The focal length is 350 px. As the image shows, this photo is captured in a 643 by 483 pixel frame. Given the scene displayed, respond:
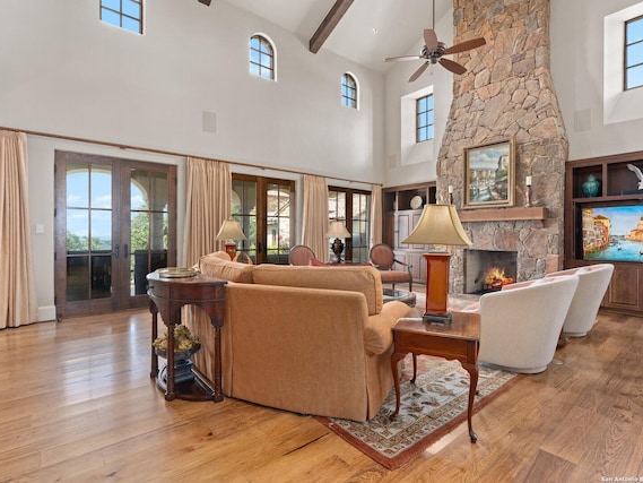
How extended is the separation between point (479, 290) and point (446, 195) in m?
2.12

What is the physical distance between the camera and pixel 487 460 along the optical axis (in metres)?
1.85

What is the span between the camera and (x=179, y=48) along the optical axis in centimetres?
600

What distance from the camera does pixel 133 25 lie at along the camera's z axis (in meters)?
5.63

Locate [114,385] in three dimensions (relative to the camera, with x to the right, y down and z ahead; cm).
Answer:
(-165, 115, 290)

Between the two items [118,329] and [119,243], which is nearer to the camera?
[118,329]

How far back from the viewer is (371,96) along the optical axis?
896cm

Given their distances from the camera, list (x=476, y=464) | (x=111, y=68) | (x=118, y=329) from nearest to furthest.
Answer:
1. (x=476, y=464)
2. (x=118, y=329)
3. (x=111, y=68)

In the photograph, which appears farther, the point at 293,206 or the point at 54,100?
the point at 293,206

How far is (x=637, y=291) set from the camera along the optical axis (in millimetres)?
5113

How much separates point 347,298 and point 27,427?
7.03 ft

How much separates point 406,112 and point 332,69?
6.88 feet

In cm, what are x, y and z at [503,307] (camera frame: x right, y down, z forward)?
(156, 56, 295)

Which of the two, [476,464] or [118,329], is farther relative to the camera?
[118,329]

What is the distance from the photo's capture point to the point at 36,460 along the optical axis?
194 cm

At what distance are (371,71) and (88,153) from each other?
664cm

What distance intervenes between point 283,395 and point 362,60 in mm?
8320

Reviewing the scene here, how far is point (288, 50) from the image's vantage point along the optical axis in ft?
24.2

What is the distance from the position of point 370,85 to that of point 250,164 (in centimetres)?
417

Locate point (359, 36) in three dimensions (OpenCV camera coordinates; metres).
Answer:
(0.88, -4.62, 7.95)

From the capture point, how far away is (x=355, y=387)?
2209 millimetres

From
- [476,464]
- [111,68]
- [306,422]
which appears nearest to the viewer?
[476,464]

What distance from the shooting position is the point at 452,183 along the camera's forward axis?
23.6 feet
